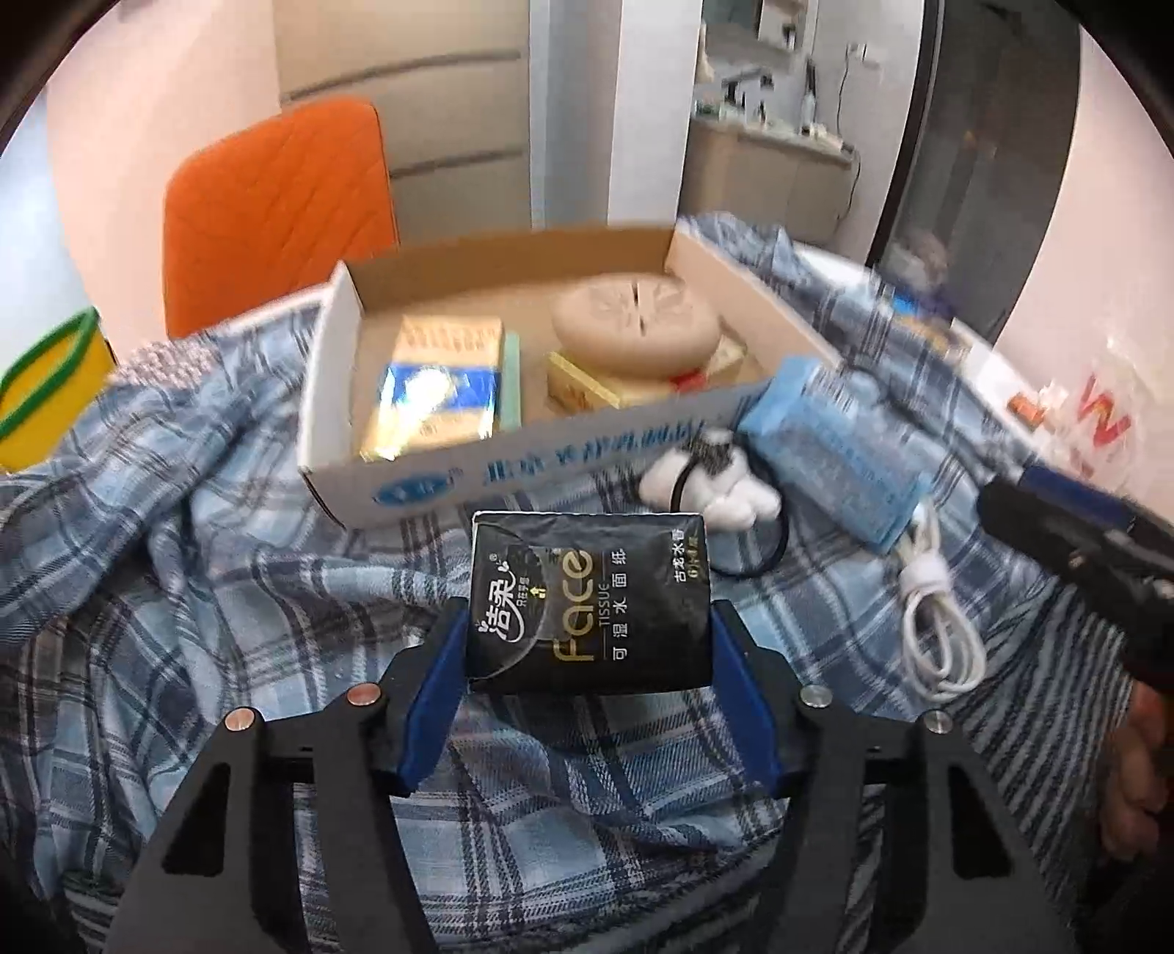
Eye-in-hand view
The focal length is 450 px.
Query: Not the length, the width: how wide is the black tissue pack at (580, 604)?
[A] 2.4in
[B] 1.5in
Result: A
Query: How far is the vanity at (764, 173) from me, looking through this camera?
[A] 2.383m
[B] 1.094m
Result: B
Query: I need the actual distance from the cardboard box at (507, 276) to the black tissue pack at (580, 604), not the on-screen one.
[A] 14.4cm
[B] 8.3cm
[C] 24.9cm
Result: C
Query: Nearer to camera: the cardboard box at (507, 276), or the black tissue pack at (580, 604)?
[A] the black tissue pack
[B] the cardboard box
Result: A
